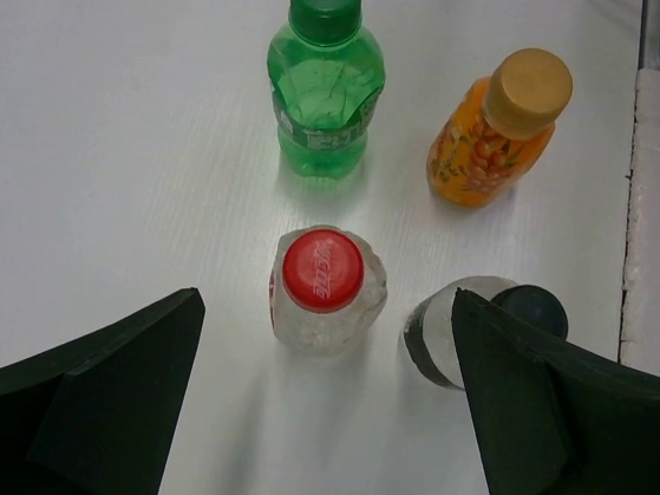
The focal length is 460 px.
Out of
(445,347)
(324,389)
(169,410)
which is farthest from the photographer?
(324,389)

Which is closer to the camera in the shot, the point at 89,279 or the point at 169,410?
the point at 169,410

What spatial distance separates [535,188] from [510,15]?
0.489ft

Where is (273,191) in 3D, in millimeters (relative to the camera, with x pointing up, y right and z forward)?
(40, -40, 333)

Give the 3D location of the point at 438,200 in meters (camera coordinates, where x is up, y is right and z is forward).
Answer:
(0.034, 0.079, 0.335)

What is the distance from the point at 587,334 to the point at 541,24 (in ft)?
0.818

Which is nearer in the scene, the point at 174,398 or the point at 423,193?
the point at 174,398

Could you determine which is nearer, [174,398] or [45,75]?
[174,398]

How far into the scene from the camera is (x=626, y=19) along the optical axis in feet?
1.221

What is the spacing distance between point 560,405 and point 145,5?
405 millimetres

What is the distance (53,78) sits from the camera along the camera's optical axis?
1.146ft

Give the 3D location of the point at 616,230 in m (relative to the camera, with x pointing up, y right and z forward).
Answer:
(0.012, 0.211, 0.331)

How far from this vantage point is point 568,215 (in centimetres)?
33.4

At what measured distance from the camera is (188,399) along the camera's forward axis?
302 mm

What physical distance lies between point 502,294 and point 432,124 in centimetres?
19.3

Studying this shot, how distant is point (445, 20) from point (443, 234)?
0.585ft

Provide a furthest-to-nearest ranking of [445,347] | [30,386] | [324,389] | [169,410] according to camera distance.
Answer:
1. [324,389]
2. [445,347]
3. [169,410]
4. [30,386]

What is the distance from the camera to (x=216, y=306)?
315mm

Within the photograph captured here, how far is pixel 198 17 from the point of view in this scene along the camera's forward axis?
363 mm

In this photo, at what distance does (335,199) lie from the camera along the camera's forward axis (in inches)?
13.12

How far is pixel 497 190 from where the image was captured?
29.8 centimetres

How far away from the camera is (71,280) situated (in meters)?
0.317

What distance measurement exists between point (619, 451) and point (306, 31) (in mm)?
189
